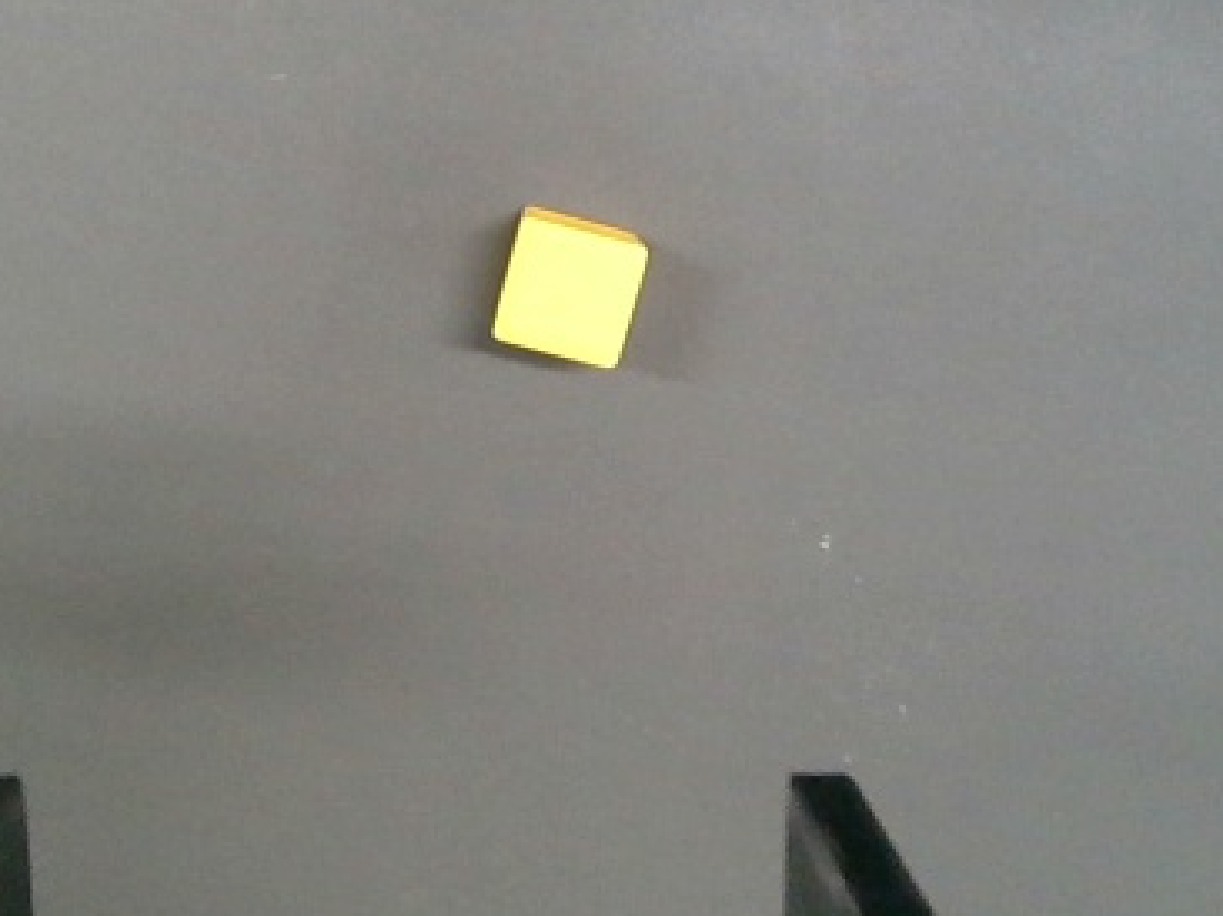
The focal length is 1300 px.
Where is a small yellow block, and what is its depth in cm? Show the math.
Pixel: (573, 275)
Endpoints: (554, 353), (589, 220)
Span in the image = √((589 - 554)² + (353 - 220)²) = 138 px
Real span ≈ 5.3 cm
Depth = focal length · real span / span in the image = 1300 · 5.3 / 138 = 49.9 cm
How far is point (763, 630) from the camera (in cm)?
57.8
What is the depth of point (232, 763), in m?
0.601
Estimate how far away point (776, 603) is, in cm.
57.6
